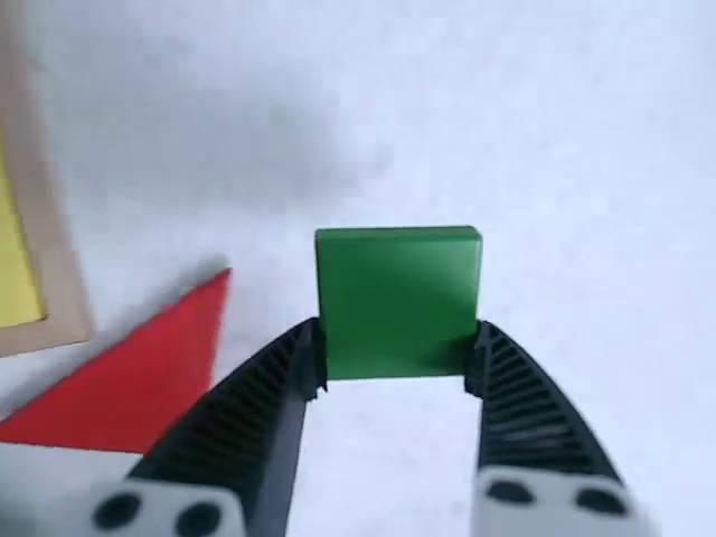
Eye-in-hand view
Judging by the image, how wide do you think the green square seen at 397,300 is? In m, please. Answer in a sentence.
A grasp on the green square seen at 397,300 requires a jaw opening of about 0.037 meters.
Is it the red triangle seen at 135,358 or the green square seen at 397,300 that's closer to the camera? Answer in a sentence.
Between the red triangle seen at 135,358 and the green square seen at 397,300, the one closer to the camera is the green square.
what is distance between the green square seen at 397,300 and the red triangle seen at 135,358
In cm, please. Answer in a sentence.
The distance from the green square seen at 397,300 to the red triangle seen at 135,358 is 9.3 centimeters.
